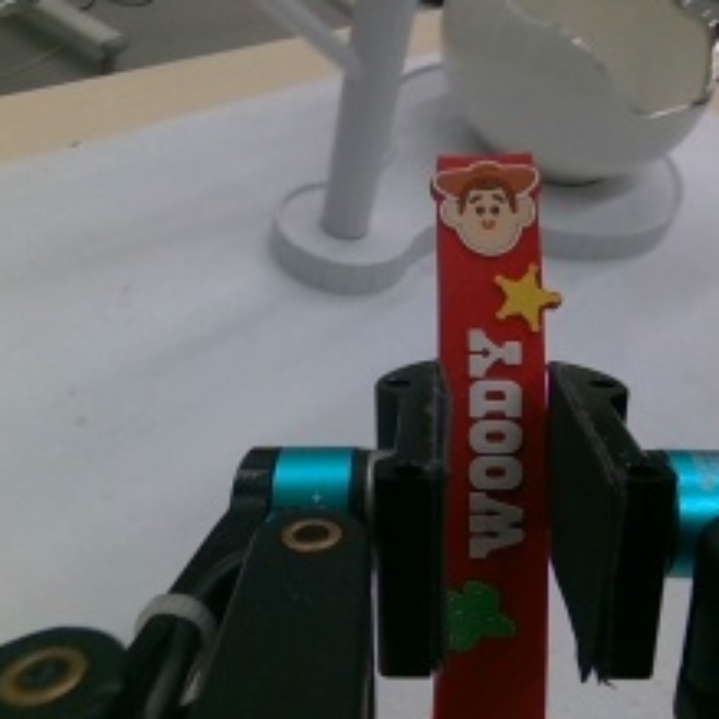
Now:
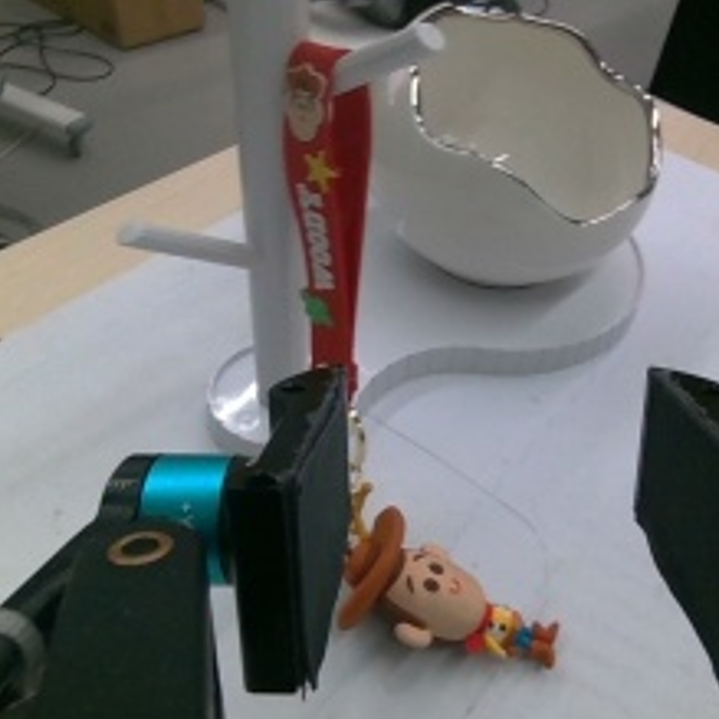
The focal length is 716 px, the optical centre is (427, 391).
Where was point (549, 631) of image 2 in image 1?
hidden
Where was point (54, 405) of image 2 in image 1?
[127, 204]
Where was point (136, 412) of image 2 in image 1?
[203, 223]
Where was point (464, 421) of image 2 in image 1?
hidden
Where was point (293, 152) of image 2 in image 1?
out of view
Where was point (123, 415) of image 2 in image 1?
[191, 223]
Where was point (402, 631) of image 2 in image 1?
hidden
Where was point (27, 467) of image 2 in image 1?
[100, 248]
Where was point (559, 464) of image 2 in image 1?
[590, 334]
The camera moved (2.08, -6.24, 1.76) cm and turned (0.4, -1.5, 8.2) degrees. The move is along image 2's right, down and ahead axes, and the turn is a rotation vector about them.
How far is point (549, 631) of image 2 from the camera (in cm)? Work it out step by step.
Match in image 1: hidden, so can't triangulate
Depth by eye ≈ 23.0 cm
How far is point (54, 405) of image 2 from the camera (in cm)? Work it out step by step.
Match in image 1: (127, 204)
Lens distortion: small
Without the rotation = (127, 204) rotated by (-0.4, 1.5, -8.2) degrees = (126, 254)
Disparity in y = 254 − 405 = -151 px
Pixels from centre = 254 − 391 = -137 px
Depth = (focal length × move down − pixels from centre × move ahead) ÷ disparity = (716 × (-6.24) − (-137) × 1.76) ÷ (-151) = (-4467.84 − (-241.12)) ÷ (-151) = -4226.72 ÷ (-151) = 28.0 cm
